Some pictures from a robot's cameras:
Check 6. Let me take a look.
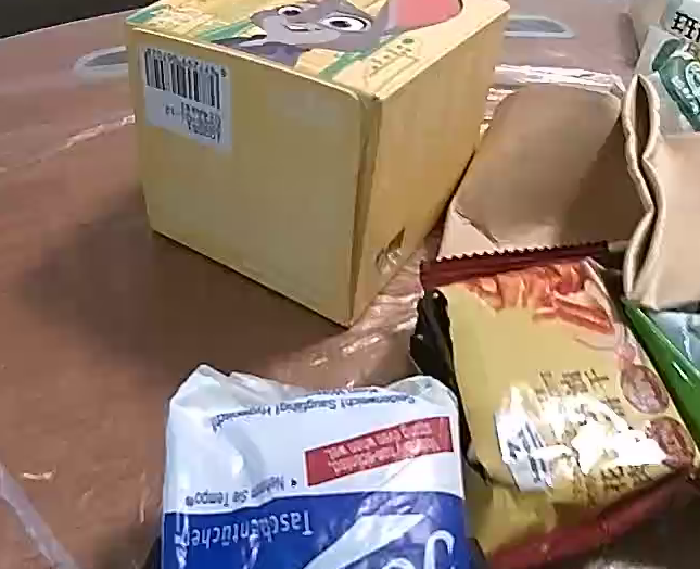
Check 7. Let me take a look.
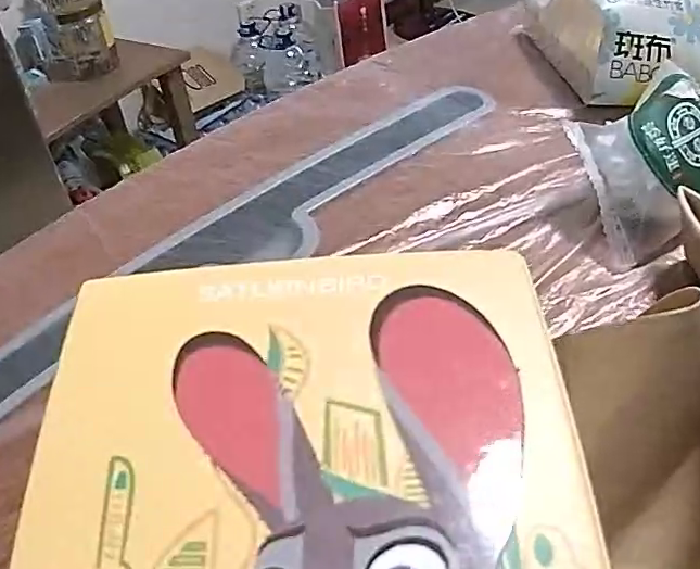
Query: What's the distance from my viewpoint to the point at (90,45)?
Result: 129.8 cm.
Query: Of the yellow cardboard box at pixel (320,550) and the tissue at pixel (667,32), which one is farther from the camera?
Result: The tissue.
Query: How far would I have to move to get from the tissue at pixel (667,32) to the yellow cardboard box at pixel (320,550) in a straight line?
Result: 28.3 cm.
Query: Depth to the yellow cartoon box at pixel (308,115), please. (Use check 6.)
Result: 14.8 cm.
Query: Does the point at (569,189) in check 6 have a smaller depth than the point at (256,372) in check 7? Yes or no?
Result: No.
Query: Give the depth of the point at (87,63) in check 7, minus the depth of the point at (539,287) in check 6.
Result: 114.5 cm.
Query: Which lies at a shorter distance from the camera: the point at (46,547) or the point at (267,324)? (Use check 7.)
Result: The point at (46,547).
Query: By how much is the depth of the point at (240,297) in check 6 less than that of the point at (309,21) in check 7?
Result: 178.8 cm.
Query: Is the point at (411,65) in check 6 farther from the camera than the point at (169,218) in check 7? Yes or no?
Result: No.
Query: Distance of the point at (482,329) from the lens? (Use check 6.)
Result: 15.8 cm.
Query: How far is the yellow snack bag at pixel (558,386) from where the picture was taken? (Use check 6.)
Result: 14.7 cm.
